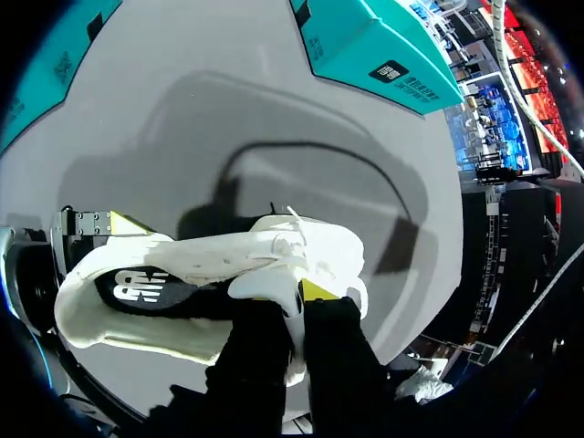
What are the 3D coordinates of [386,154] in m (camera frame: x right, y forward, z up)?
(0.161, 0.308, 0.099)

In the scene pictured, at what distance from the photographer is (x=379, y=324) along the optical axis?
0.295 metres

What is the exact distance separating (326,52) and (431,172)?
0.373 metres

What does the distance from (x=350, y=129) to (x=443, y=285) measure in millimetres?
537

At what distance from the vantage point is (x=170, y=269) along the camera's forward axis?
0.119m

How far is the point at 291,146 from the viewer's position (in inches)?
8.97

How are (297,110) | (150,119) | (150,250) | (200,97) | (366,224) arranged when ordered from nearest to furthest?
(150,250)
(150,119)
(200,97)
(297,110)
(366,224)

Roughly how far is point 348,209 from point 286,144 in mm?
120

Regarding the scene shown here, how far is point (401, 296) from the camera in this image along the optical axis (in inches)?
12.79

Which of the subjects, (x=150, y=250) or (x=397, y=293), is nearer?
(x=150, y=250)

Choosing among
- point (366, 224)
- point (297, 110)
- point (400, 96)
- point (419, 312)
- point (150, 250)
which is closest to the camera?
point (150, 250)

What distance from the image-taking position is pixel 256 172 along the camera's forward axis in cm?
20.9

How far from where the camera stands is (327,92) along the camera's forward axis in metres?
0.255

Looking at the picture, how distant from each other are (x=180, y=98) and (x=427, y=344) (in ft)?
8.506

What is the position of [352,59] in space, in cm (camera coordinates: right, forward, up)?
(8.0, 20.3, 21.2)

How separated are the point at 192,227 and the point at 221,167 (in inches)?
2.76

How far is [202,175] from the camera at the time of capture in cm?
18.2

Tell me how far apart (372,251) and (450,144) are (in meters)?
0.561

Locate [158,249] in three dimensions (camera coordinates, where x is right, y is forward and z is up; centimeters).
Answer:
(-10.7, 12.1, -3.1)

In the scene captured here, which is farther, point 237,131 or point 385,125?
point 385,125

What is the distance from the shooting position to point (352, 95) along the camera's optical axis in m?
0.279

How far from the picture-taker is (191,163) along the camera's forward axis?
17.7 cm
